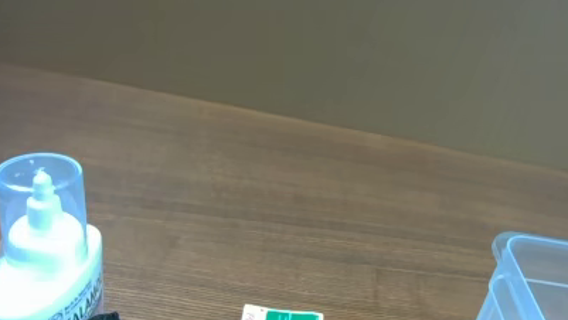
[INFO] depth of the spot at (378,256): 0.39 m
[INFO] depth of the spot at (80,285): 0.21 m
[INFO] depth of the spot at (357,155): 0.56 m
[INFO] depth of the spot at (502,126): 0.58 m
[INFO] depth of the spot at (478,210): 0.49 m
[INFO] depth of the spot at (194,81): 0.59 m
